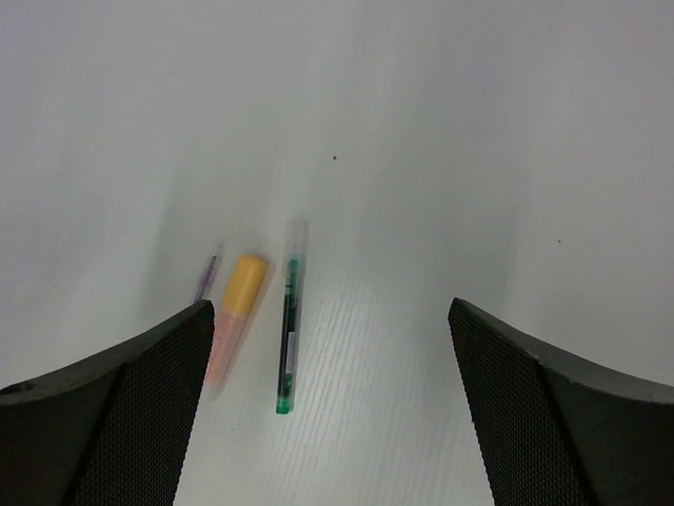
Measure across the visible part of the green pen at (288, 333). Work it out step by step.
True span ≈ 14.3 cm
Endpoints: (281, 414), (298, 220)
Span in pixels = √((298 − 281)² + (414 − 220)²) = 195 px
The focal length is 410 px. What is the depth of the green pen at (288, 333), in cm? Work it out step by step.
Distance = focal length × true span / span in pixels = 410 × 14.3 / 195 = 30.1 cm
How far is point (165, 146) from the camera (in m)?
0.374
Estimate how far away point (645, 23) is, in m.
0.267
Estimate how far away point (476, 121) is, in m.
0.290
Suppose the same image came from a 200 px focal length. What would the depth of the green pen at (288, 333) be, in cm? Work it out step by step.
Distance = focal length × true span / span in pixels = 200 × 14.3 / 195 = 14.7 cm
